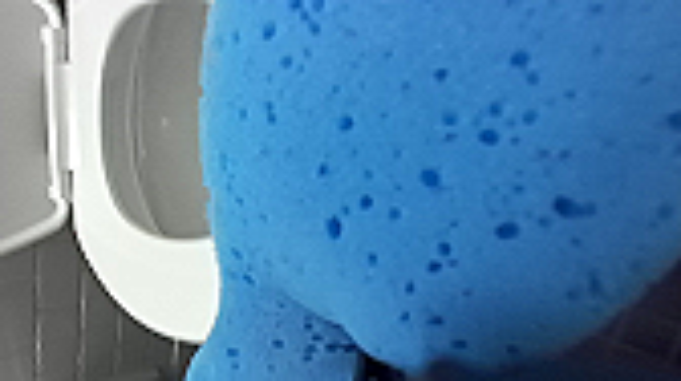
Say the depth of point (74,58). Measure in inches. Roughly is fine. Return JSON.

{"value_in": 16}

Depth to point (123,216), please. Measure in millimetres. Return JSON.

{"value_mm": 370}

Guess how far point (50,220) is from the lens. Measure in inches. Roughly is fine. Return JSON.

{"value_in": 17}

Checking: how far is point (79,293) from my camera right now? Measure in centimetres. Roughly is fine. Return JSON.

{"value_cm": 79}

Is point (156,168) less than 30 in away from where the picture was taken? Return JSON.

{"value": true}

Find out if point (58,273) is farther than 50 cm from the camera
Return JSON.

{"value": true}

